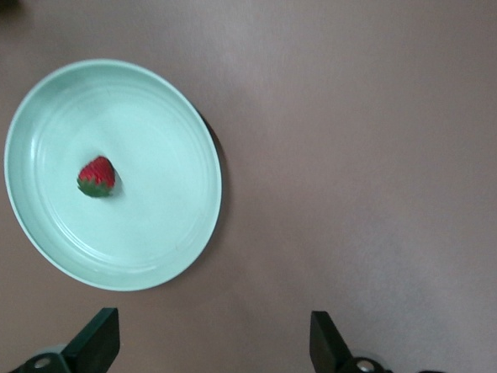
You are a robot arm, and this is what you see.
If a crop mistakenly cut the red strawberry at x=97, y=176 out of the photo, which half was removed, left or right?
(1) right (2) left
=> (2)
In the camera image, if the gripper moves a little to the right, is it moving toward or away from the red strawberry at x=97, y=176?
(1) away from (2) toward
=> (1)
